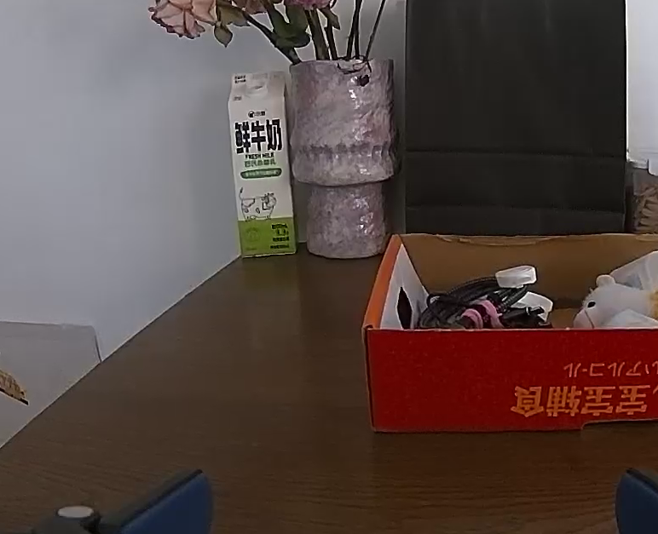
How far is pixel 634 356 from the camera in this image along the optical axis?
340mm

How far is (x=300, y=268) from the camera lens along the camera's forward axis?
29.76 inches

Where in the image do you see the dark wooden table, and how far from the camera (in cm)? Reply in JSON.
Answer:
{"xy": [294, 513], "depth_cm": 32.3}

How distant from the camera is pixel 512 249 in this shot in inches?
22.21

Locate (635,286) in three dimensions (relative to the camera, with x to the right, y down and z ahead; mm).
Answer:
(247, 13, 474)

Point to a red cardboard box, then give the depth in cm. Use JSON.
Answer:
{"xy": [608, 381], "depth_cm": 34.9}

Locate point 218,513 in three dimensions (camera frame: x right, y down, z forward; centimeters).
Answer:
(-6.3, 13.3, 32.8)

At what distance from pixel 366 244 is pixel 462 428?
0.427 meters

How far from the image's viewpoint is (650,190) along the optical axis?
2.148ft

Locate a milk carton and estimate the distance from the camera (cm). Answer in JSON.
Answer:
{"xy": [262, 164], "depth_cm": 79.4}

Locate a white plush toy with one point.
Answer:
[617, 305]

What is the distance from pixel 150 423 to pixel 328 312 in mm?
231

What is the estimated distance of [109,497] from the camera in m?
0.345

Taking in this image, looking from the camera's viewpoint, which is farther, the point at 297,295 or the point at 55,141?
the point at 55,141

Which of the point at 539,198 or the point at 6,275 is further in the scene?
the point at 6,275

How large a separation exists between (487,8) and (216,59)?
39.7cm

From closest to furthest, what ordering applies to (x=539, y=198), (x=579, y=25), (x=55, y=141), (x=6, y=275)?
(x=579, y=25) < (x=539, y=198) < (x=55, y=141) < (x=6, y=275)

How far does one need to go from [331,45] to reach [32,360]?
0.840m

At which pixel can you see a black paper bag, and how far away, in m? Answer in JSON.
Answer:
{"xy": [515, 105], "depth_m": 0.680}

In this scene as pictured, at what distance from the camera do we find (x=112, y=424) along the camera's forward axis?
433 millimetres

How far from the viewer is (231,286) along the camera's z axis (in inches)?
28.24

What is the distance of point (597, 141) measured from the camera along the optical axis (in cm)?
65.5
